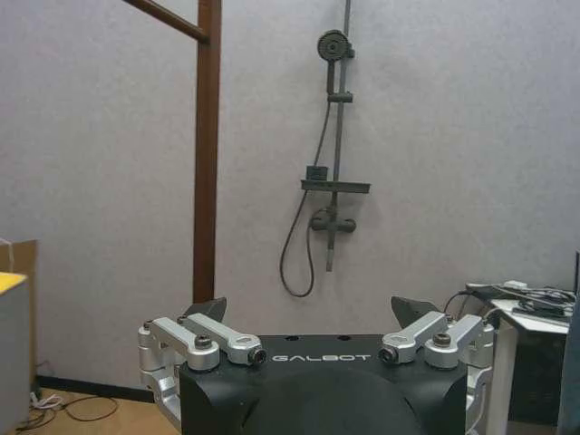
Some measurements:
Ranking the spot at 352,40 and the spot at 3,70 by depth, the farther comes out as the spot at 3,70.
The estimated depth of the spot at 376,205 from the camera is 1.50 metres.
Along the camera's viewing axis, the spot at 265,227 is 1.57 metres out.
The 3D distance between the spot at 3,70 and the spot at 376,205 comes to 1.86 metres.
The depth of the spot at 378,59 is 1.45 metres.
